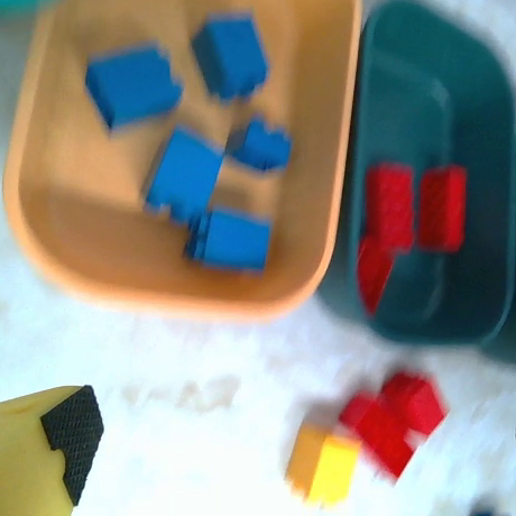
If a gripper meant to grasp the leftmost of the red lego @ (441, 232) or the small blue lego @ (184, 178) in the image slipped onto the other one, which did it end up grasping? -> the red lego
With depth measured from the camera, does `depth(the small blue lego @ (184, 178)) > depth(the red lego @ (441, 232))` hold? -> no
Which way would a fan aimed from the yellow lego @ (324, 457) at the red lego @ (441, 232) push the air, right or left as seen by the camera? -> right
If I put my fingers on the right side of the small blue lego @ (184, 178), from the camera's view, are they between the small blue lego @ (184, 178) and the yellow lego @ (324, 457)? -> yes
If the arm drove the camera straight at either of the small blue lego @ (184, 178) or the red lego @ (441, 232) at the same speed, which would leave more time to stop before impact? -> the red lego
